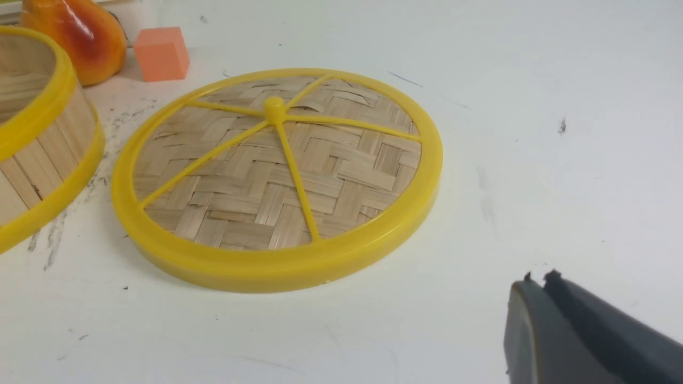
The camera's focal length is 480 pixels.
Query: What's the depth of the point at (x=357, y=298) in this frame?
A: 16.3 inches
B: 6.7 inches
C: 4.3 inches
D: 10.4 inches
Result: D: 10.4 inches
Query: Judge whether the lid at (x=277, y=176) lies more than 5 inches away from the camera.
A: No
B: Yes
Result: B: Yes
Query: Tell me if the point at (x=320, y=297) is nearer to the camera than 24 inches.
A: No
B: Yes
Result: B: Yes
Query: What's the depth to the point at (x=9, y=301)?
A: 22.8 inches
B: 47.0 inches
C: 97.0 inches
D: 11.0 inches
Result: D: 11.0 inches
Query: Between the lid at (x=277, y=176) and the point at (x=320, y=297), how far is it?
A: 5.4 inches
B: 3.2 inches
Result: B: 3.2 inches
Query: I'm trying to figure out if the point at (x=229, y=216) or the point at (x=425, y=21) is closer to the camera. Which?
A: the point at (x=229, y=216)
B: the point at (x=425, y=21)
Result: A: the point at (x=229, y=216)
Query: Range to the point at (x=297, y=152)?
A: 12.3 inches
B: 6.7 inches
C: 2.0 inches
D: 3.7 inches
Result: A: 12.3 inches
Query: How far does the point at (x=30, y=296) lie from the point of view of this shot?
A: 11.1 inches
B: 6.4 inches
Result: A: 11.1 inches
